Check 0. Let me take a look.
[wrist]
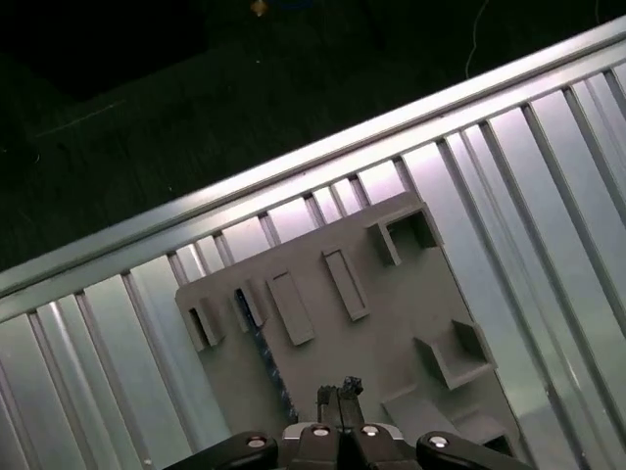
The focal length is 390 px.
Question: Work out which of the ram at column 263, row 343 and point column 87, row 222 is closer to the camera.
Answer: That would be the ram at column 263, row 343.

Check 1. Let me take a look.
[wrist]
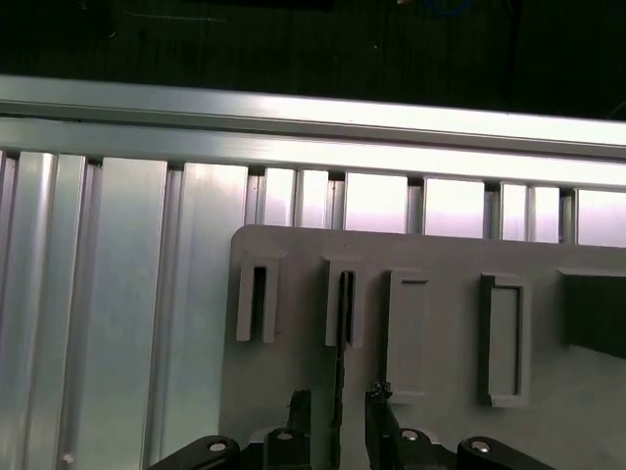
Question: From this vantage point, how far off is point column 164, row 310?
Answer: Its depth is about 18.4cm.

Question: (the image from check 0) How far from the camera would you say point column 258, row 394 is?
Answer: Roughly 29.7cm from the viewpoint.

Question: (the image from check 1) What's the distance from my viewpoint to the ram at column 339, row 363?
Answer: Roughly 16.6cm.

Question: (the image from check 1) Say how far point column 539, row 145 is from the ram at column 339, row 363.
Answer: Roughly 15.0cm in a straight line.

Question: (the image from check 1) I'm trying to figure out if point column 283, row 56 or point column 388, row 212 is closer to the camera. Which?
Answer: I'd say point column 388, row 212.

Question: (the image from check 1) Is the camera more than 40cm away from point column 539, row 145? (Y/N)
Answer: N

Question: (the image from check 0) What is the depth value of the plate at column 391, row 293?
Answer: The depth is 30.5cm.

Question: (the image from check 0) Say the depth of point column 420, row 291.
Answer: Around 30.6cm.

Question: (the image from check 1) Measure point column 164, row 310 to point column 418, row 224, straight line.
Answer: Around 13.1cm, point to point.

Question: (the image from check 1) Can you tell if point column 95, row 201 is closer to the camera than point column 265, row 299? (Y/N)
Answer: N

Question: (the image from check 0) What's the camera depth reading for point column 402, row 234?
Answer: 31.0cm or so.

